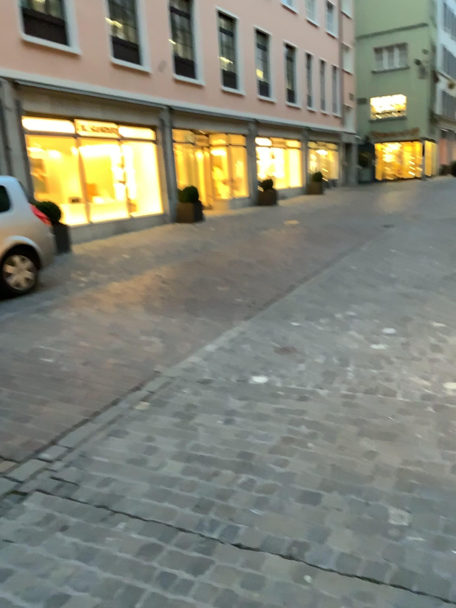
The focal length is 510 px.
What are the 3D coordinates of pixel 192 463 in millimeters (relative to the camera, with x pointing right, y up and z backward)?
(-163, -783, -2398)

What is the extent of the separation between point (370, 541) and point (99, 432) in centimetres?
157

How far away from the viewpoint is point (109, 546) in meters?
1.90

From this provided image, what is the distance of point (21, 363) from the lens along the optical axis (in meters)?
3.83

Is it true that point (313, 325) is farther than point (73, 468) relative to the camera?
Yes

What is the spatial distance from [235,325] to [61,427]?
196cm

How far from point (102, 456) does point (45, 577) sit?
79cm

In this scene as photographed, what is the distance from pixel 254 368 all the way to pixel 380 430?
3.75ft

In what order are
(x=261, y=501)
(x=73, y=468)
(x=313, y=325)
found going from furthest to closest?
(x=313, y=325), (x=73, y=468), (x=261, y=501)

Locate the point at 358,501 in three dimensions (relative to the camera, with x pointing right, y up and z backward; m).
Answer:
(0.52, -0.81, -2.01)

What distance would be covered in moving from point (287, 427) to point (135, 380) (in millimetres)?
1254

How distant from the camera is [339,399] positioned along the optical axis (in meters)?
2.90

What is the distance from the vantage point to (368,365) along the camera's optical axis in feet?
10.9

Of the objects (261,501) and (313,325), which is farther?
(313,325)

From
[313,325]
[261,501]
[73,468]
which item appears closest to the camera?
[261,501]

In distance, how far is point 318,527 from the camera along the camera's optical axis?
1.89 meters

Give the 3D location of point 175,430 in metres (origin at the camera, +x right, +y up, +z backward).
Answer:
(-0.28, -0.72, -2.74)

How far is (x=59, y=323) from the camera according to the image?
4742mm

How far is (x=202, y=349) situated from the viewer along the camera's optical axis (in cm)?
397

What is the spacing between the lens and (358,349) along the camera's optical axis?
3.62m

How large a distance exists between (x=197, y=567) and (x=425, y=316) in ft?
10.0

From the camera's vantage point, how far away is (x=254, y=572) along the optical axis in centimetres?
171
